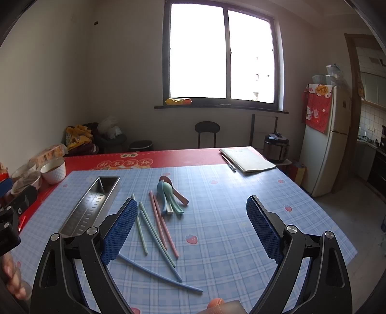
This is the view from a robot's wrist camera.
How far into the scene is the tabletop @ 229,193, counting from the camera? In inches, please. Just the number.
17.8
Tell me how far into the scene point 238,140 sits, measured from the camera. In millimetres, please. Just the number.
1602
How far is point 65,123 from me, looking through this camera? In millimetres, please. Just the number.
916
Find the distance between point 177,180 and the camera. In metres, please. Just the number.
0.532
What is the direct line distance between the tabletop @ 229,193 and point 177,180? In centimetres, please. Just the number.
19.1
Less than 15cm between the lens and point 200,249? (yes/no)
no
